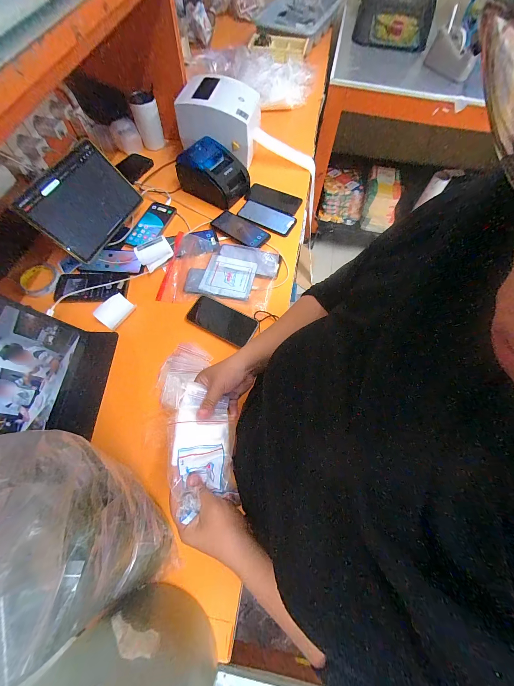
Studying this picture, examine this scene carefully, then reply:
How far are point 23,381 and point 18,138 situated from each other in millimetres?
656

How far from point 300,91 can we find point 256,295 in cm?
93.6

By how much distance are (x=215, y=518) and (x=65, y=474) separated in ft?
0.613

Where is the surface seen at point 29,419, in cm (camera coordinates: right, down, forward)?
(-42.4, 14.2, 47.0)

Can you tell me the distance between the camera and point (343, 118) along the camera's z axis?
122.2 centimetres

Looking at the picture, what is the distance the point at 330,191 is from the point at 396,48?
1.945 ft

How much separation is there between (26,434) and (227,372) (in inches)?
9.98

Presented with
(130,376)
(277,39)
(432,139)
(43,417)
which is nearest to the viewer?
(43,417)

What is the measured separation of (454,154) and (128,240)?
1997mm

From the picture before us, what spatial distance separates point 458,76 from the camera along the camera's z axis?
101.5 cm

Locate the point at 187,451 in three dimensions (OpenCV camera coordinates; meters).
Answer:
(-0.094, 0.146, 0.342)

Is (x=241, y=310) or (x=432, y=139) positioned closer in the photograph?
(x=241, y=310)

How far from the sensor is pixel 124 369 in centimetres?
64.1

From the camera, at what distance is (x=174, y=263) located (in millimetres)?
651

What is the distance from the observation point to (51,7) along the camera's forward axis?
0.350m

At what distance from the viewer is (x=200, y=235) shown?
0.700 m

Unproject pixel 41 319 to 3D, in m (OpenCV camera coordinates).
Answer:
(-0.440, -0.049, 0.516)

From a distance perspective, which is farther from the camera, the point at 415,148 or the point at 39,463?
the point at 415,148

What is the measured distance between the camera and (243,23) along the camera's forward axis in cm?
128.0

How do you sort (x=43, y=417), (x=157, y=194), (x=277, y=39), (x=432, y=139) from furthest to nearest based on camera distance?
1. (x=432, y=139)
2. (x=277, y=39)
3. (x=157, y=194)
4. (x=43, y=417)

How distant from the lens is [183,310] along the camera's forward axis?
2.084ft

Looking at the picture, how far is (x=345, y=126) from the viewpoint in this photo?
1.272 metres

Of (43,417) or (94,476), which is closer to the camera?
(94,476)
